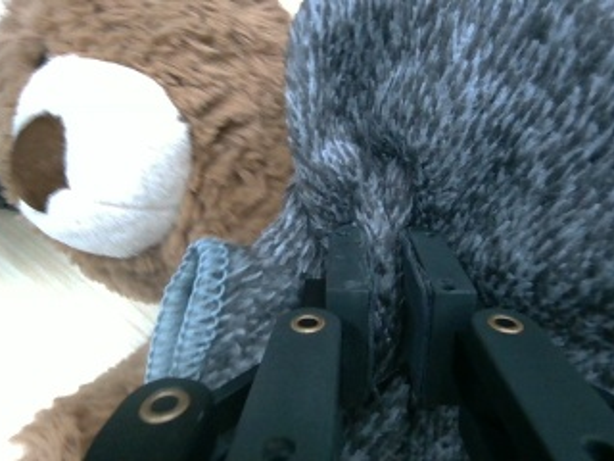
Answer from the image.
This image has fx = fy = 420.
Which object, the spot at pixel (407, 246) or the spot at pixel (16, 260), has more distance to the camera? The spot at pixel (16, 260)
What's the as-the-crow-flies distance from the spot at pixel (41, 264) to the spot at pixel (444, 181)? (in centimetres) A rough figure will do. About 20 centimetres
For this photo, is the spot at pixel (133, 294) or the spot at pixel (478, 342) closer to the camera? The spot at pixel (478, 342)
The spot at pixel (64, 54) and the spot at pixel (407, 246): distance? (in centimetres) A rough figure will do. About 13 centimetres
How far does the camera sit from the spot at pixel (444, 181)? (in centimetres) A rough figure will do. About 10 centimetres
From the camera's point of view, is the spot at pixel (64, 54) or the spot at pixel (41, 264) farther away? The spot at pixel (41, 264)
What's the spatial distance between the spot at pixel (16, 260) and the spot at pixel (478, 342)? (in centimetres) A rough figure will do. About 23 centimetres
